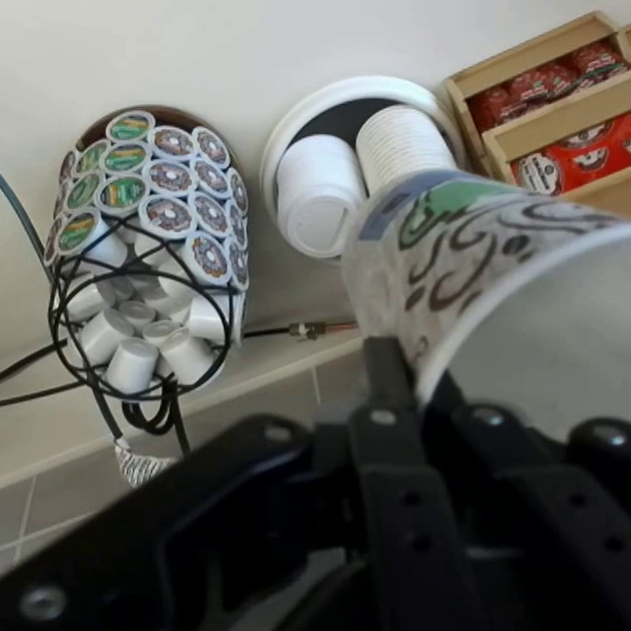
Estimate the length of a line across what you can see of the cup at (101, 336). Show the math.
True span ≈ 4.9 cm
Edges: (83, 353), (124, 317)
Apparent span = √((124 - 83)² + (353 - 317)²) = 55 px
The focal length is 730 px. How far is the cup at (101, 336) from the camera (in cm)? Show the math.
Depth = focal length · true span / apparent span = 730 · 4.9 / 55 = 65.0 cm
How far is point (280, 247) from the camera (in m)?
0.886
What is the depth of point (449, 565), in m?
0.084
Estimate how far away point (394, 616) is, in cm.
7.5
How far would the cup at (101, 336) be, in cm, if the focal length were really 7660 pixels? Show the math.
Depth = focal length · true span / apparent span = 7660 · 4.9 / 55 = 682.4 cm
